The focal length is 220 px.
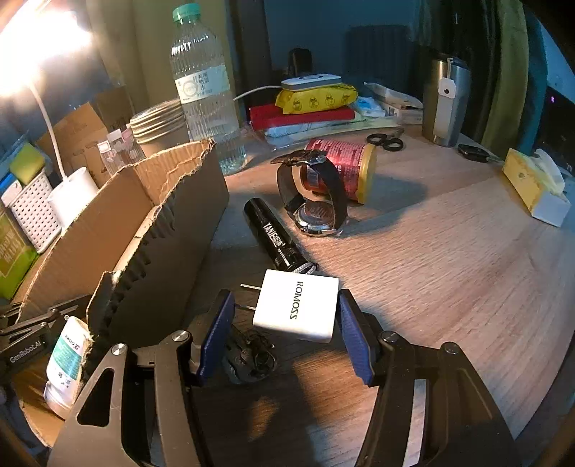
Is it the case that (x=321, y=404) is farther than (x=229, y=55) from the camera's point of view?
No

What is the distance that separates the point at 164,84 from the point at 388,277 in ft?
1.497

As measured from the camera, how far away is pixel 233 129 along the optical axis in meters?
0.243

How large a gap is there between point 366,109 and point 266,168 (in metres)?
0.246

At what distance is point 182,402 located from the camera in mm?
44

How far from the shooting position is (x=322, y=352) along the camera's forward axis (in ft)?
0.382

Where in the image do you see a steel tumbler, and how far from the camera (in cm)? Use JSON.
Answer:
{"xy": [445, 101], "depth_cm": 22.0}

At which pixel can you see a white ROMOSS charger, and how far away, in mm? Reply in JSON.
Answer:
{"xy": [296, 311], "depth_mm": 107}

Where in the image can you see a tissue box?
(535, 187)

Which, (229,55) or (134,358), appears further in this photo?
(229,55)

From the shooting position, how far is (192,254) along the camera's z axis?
0.496 ft

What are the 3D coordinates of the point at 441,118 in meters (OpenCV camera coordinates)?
(0.243, -0.181, 0.244)

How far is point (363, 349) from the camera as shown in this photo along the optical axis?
0.071 metres

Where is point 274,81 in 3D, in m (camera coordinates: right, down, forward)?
(-0.024, -0.362, 0.432)

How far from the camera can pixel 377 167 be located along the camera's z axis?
24.9cm

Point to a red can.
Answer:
(341, 169)

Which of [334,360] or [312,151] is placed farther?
[312,151]

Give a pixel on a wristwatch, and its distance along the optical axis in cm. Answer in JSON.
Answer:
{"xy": [312, 201], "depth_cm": 19.9}

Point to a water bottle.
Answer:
(203, 90)

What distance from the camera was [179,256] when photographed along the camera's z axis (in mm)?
133

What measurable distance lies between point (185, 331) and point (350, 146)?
18.1cm

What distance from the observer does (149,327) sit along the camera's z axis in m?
0.097

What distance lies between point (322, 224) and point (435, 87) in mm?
296
